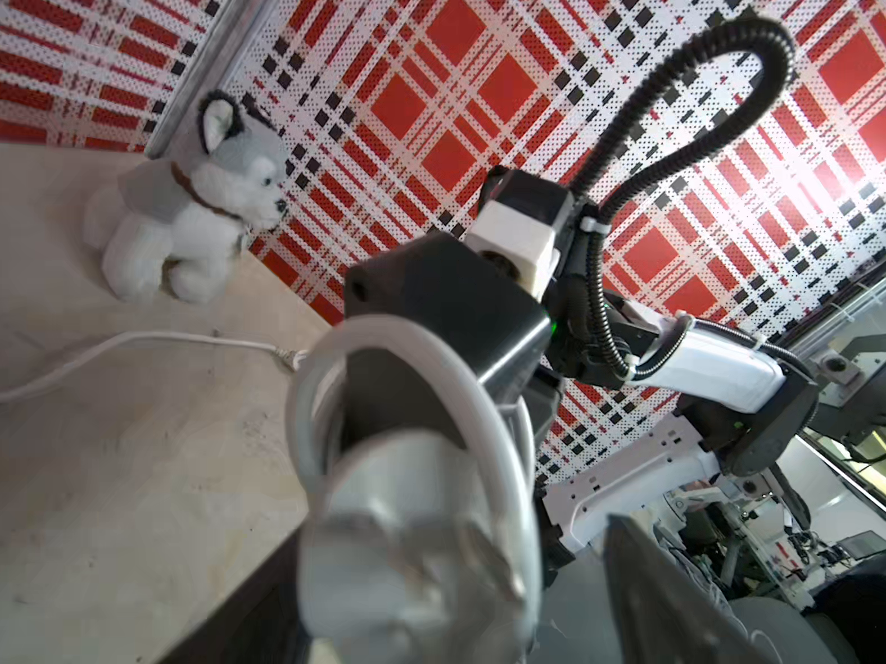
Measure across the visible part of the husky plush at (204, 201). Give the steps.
Physical span ≈ 23.4 cm
Edge pixels: (109, 285), (278, 136)
Span in the image = √((278 − 109)² + (285 − 136)²) = 225 px
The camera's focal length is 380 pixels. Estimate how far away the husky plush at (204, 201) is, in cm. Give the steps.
Distance from the camera = focal length × physical span / span in the image = 380 × 23.4 / 225 = 39.5 cm
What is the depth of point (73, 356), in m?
0.340
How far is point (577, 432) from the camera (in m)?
0.785
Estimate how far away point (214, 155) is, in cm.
38.7
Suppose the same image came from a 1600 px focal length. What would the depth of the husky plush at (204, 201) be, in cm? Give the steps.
Distance from the camera = focal length × physical span / span in the image = 1600 × 23.4 / 225 = 166.4 cm
